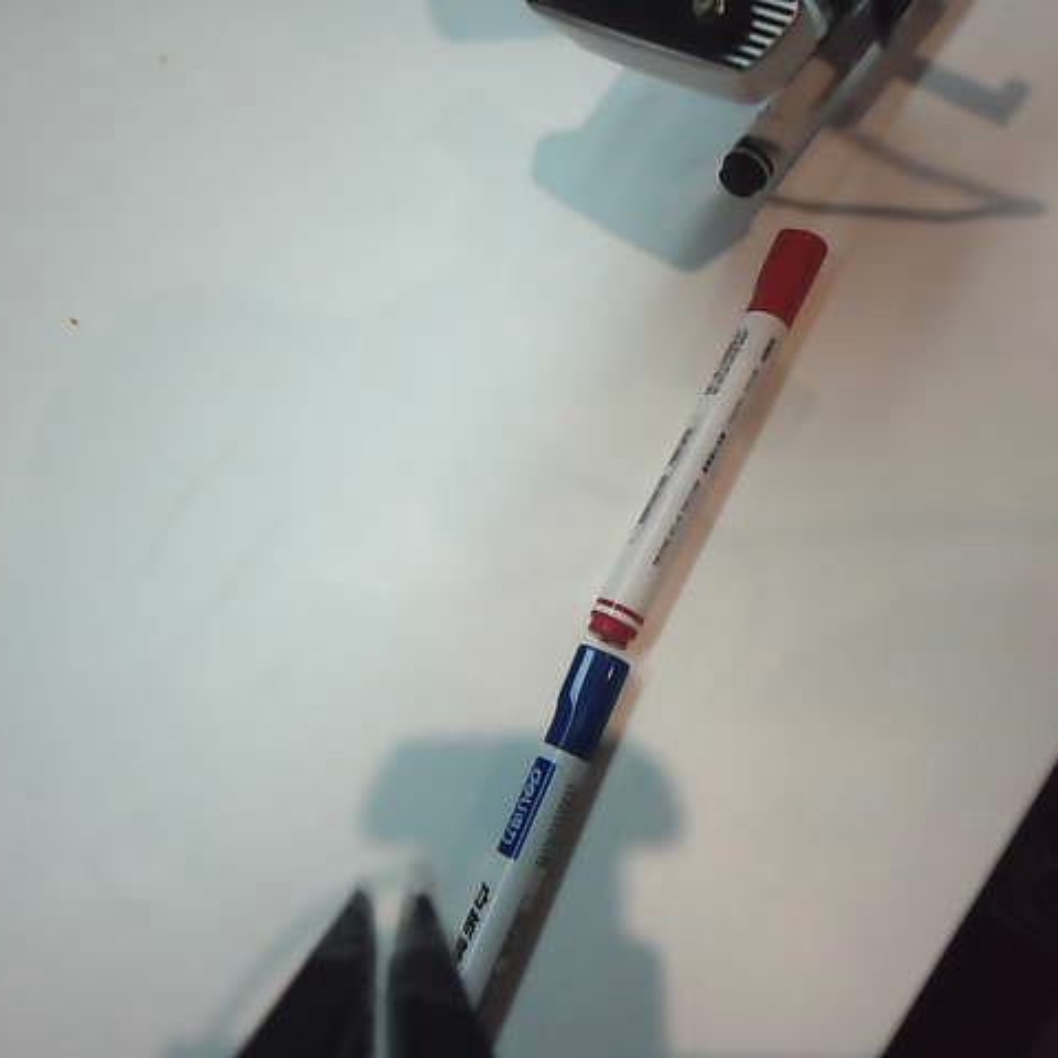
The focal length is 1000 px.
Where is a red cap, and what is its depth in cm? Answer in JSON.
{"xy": [792, 263], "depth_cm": 31.5}
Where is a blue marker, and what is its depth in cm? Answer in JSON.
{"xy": [538, 821], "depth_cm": 27.7}
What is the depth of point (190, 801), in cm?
31.3
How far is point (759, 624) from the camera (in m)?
0.297
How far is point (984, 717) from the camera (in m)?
0.278
